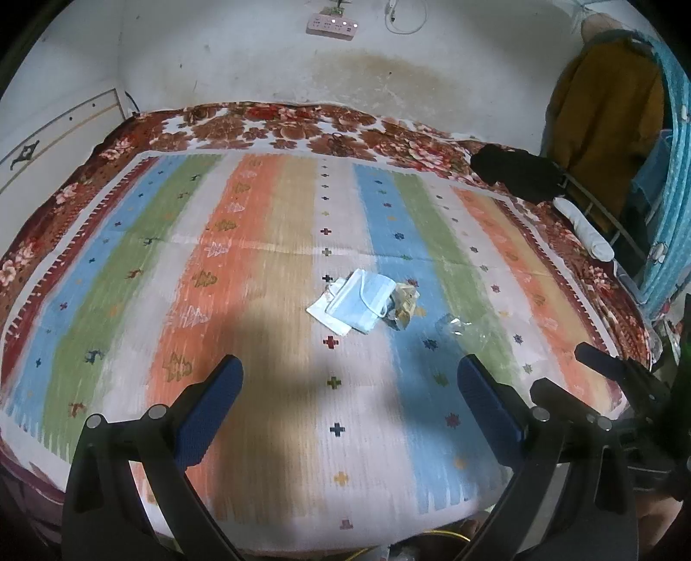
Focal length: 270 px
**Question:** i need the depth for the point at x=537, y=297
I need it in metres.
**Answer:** 0.495 metres.

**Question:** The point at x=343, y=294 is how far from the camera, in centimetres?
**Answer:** 38.0 centimetres.

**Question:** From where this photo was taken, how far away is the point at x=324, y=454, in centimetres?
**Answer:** 23.8 centimetres.

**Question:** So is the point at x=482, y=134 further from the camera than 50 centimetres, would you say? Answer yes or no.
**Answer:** Yes.

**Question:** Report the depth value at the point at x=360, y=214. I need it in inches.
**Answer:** 21.5 inches.

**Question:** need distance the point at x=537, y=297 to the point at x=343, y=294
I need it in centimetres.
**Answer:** 44.9 centimetres.

